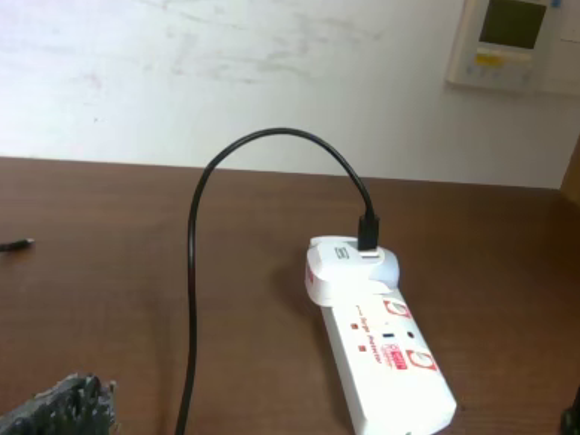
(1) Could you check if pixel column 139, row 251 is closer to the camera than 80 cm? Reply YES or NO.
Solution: YES
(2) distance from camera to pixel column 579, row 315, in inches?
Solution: 17.0 in
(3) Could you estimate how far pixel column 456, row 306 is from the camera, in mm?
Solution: 425 mm
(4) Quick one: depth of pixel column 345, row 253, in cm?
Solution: 36.6 cm
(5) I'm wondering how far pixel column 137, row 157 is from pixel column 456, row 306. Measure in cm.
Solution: 40.9 cm
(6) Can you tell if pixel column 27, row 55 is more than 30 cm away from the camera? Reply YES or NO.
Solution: YES
